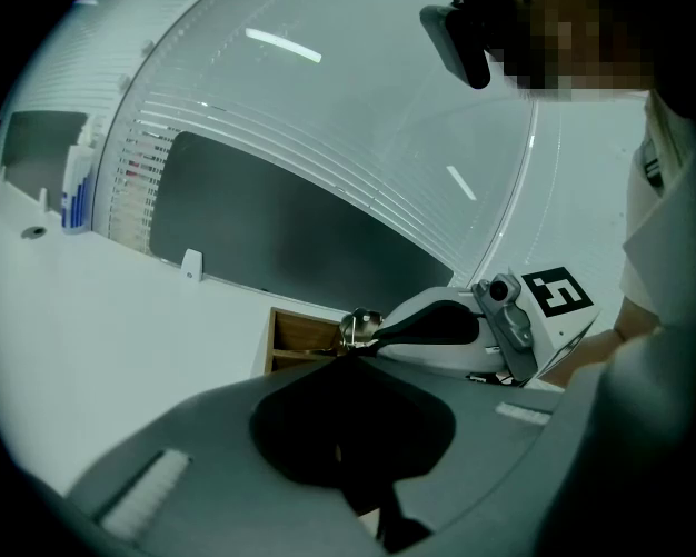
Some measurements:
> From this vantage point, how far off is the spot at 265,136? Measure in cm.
23.6 centimeters
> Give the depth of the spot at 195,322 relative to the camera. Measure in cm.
20.9 centimeters
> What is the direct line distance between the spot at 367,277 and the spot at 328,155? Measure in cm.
28.3 centimeters
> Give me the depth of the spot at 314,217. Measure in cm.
30.6 centimeters
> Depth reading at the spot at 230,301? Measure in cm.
27.7 centimeters
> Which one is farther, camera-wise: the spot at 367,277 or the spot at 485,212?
The spot at 485,212
